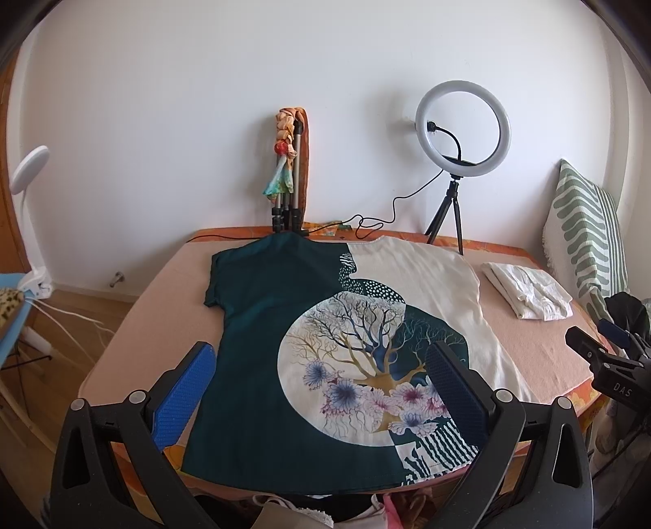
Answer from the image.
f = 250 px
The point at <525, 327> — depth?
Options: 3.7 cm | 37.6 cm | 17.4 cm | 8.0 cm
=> 37.6 cm
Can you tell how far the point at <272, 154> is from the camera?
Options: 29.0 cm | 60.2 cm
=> 60.2 cm
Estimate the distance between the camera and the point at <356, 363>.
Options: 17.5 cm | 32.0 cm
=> 32.0 cm
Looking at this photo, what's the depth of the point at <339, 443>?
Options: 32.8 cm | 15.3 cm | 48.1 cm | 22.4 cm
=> 22.4 cm
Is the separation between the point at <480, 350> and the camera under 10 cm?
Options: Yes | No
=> No
